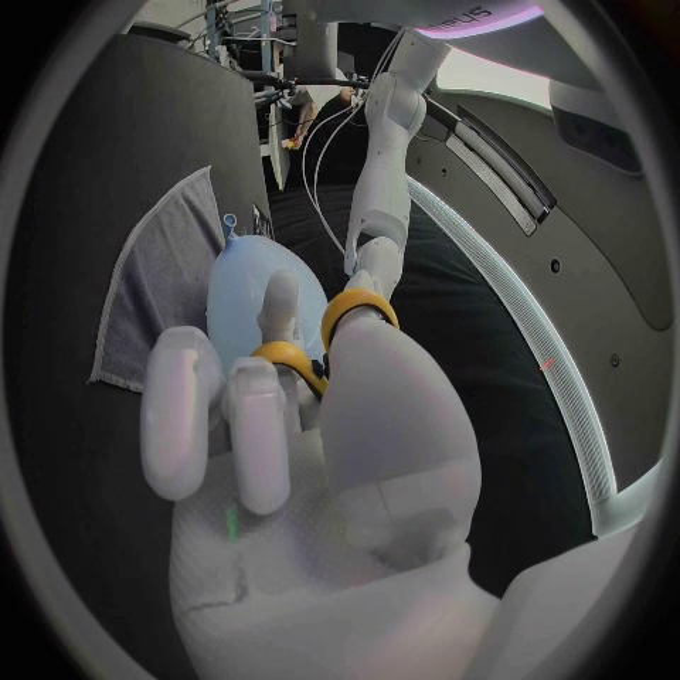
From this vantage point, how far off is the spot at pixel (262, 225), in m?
0.526

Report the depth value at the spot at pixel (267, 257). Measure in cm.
19.4

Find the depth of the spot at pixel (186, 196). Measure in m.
0.178

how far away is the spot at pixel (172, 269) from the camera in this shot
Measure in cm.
16.5

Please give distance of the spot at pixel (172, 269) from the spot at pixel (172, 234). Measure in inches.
1.4

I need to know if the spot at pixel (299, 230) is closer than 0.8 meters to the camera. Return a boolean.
False

